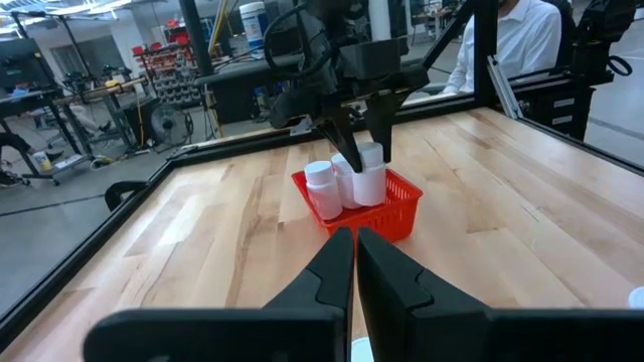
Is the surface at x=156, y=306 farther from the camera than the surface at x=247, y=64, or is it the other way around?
surface at x=247, y=64
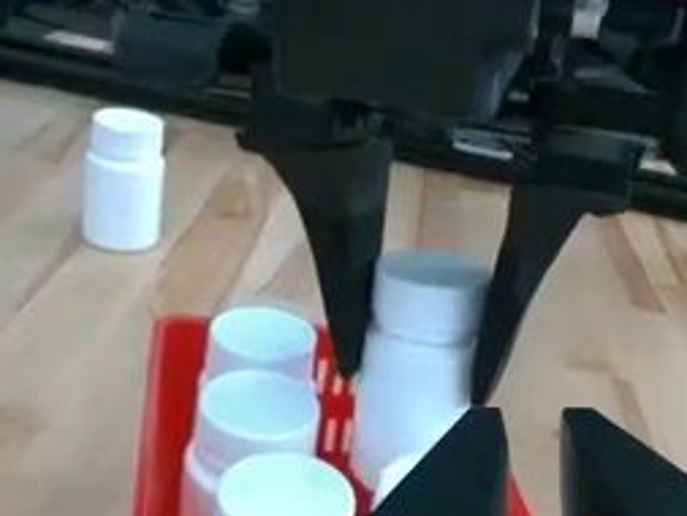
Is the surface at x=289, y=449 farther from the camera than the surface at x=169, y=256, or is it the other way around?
surface at x=169, y=256
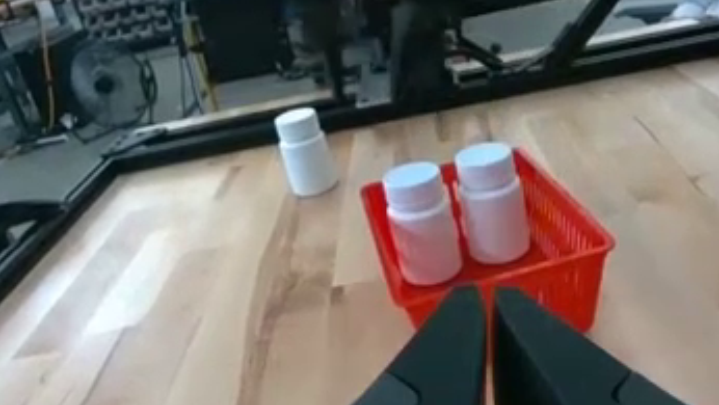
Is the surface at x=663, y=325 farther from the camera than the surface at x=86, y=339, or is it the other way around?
surface at x=86, y=339
